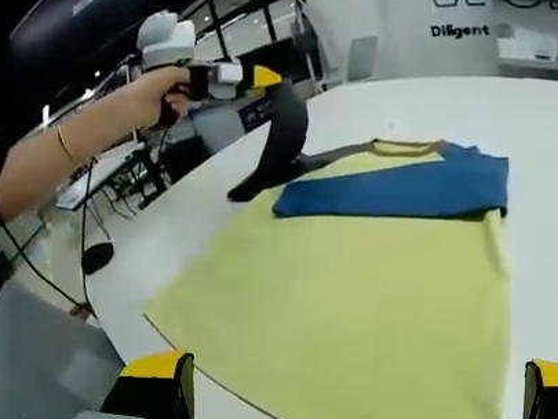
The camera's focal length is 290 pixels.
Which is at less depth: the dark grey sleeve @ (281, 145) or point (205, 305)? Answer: Point (205, 305) is the nearer one.
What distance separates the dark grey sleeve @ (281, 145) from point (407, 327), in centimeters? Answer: Straight line: 29.4 cm.
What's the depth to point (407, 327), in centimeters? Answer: Its depth is about 18.5 cm.
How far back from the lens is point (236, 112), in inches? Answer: It's roughly 87.3 in from the lens.
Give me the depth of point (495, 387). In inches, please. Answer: 4.6 in, roughly.
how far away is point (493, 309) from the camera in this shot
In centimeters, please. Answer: It's about 16.1 cm away.
